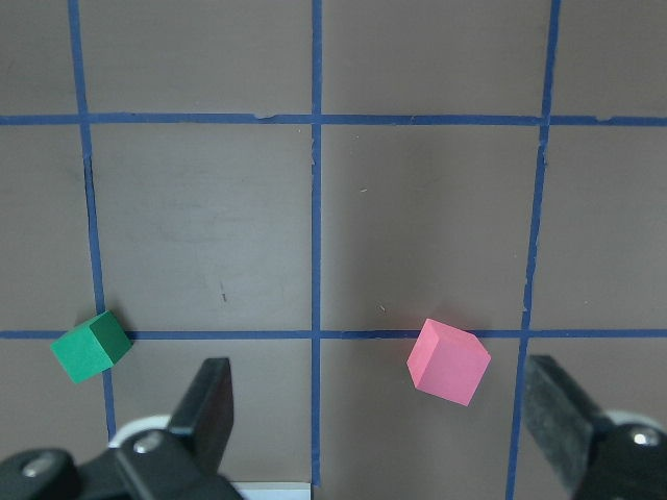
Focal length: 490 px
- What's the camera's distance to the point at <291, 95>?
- 19.6 inches
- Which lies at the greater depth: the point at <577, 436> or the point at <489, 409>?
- The point at <489, 409>
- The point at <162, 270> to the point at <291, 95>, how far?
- 9.2 inches
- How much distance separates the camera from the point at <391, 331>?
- 21.7 inches
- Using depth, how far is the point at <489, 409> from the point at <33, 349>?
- 20.7 inches
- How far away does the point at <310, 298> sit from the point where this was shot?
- 21.3 inches
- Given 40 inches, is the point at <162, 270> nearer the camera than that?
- Yes
